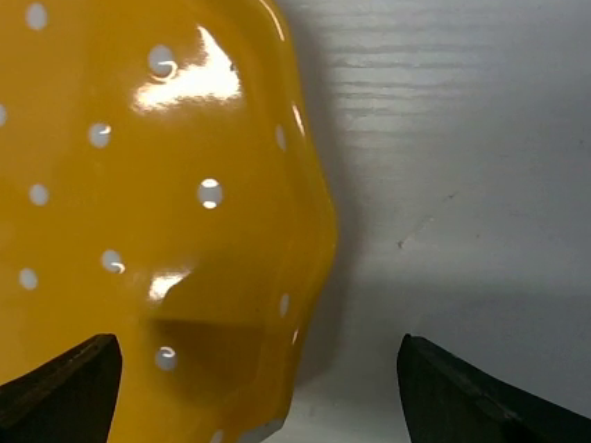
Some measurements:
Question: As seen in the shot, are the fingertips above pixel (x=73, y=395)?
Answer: Yes.

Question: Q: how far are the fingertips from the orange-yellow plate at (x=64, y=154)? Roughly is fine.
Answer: Approximately 3 inches.

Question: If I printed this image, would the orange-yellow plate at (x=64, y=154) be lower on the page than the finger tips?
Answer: No.

